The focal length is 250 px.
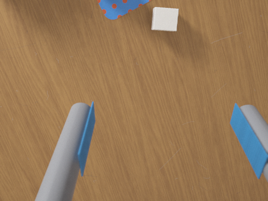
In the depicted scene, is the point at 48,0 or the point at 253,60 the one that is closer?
the point at 48,0

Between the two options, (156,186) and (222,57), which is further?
(156,186)

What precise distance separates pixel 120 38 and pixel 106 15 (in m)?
0.030

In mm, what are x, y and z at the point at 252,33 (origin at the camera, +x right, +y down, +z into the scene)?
(142, -80, 302)

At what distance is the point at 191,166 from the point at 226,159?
0.048 m

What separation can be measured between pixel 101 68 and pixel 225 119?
0.171 m

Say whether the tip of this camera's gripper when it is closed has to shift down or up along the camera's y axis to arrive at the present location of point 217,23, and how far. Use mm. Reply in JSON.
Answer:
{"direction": "up", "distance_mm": 96}

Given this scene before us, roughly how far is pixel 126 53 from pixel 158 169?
0.160 metres

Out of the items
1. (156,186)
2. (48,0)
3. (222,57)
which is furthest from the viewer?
(156,186)

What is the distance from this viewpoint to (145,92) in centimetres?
31.2

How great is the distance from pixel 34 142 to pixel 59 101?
0.210 feet

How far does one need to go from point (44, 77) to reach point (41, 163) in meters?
0.113

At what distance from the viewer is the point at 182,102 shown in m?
0.318

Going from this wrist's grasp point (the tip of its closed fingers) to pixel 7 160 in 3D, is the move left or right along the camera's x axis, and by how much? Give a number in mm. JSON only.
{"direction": "left", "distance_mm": 176}

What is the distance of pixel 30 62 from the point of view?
295mm

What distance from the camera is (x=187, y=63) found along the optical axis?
0.306 meters

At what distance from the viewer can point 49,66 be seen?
0.975 ft

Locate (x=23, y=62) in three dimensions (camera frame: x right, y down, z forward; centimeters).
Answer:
(-12.9, -4.5, 29.4)

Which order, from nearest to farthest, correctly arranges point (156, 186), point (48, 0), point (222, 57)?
1. point (48, 0)
2. point (222, 57)
3. point (156, 186)

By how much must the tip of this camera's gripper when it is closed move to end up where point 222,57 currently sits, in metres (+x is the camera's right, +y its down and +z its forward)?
(0.093, -0.058, 0.188)

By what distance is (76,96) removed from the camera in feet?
1.012

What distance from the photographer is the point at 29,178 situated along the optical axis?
33.2 cm

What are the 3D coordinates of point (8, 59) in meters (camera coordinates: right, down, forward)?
(-0.144, -0.047, 0.292)

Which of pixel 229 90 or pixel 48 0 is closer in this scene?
pixel 48 0

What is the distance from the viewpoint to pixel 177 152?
13.23 inches

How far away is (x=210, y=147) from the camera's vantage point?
0.337 meters

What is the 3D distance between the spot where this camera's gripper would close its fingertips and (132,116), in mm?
201
